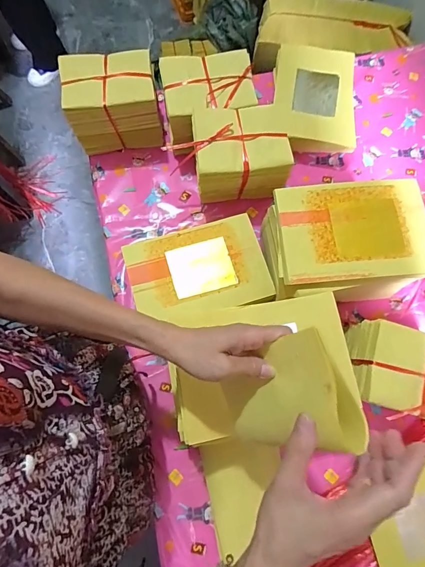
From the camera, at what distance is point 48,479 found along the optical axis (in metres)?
0.248

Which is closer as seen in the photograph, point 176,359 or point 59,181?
point 176,359

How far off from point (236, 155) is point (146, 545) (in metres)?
0.784

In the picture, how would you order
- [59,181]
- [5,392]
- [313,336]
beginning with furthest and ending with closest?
[59,181] → [313,336] → [5,392]

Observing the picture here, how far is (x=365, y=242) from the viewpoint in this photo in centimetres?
51.7

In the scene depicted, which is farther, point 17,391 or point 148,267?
point 148,267

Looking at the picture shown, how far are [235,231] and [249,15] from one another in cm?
108.8

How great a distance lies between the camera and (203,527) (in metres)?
0.545

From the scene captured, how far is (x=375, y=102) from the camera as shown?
0.779 m

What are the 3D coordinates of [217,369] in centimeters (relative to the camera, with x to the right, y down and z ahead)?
(0.5, 8.3, 33.0)

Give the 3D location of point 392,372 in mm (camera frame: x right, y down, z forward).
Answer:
(262, 129, 499)

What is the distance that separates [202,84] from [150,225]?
269 millimetres

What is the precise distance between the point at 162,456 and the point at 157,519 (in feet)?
0.302

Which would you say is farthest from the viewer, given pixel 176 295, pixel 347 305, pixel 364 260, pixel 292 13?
pixel 292 13

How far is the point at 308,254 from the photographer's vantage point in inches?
20.17

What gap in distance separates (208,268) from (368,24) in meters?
0.988

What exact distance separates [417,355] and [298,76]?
57.6 centimetres

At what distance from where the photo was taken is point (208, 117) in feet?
2.021

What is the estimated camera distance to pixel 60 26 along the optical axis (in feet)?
5.717

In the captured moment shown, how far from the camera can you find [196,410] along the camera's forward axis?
17.23 inches

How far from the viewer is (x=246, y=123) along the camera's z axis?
0.627 metres

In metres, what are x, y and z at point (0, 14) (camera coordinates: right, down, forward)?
(-0.906, -1.150, 1.472)

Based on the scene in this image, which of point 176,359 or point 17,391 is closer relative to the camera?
point 17,391
